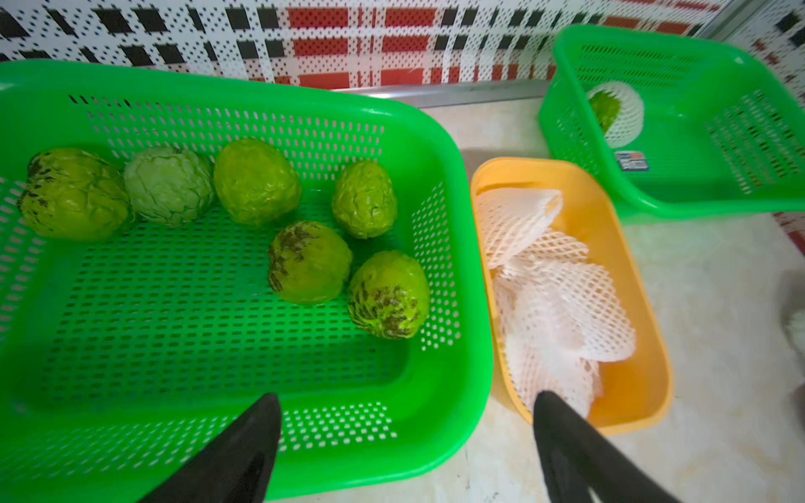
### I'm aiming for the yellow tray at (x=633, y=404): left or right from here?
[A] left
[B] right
B

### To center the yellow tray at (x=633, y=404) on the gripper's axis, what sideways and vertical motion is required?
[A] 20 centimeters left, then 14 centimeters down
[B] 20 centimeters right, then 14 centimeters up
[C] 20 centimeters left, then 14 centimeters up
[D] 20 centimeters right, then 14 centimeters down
D

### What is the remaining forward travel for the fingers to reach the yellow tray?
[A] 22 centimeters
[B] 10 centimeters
B

